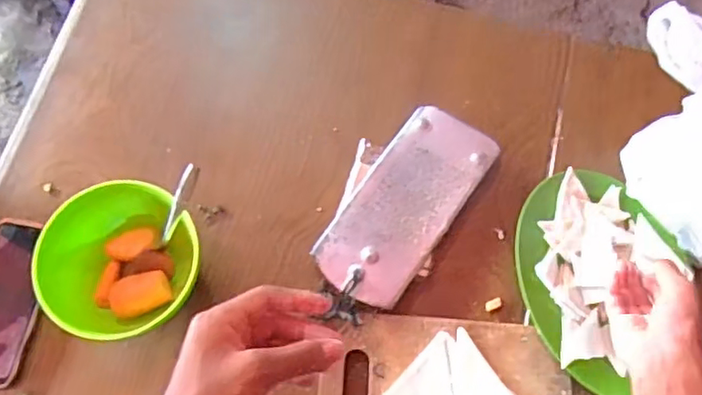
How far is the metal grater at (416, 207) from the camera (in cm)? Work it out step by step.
Endpoints: (457, 118), (339, 288)
Real size ≈ 22.8 cm
Apparent size = sqrt((457 - 339)^2 + (288 - 118)^2) = 207 px
Focal length ≈ 600 px
Depth = focal length * real size / apparent size = 600 * 22.8 / 207 = 66.1 cm
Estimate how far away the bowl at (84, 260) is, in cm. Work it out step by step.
Endpoints: (31, 261), (200, 261)
Real size ≈ 16.9 cm
Apparent size = 200 - 31 = 169 px
Depth = focal length * real size / apparent size = 600 * 16.9 / 169 = 60.0 cm
